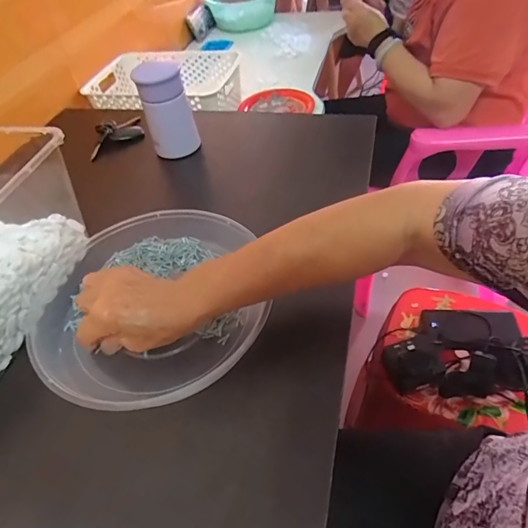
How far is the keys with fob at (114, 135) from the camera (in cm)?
68.3
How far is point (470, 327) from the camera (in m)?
0.658
